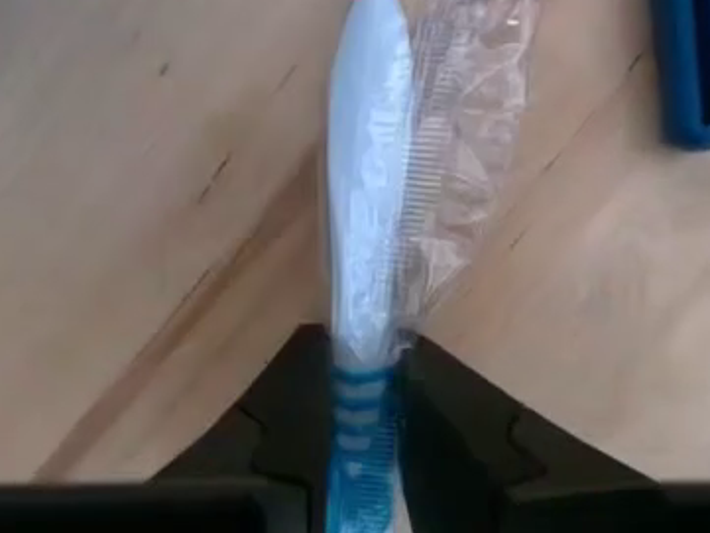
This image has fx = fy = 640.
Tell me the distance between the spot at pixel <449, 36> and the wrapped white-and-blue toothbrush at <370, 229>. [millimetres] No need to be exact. 37 millimeters
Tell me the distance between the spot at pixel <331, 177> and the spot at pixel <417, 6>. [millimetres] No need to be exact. 34 millimeters
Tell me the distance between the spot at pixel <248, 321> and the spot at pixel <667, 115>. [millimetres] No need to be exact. 81 millimeters
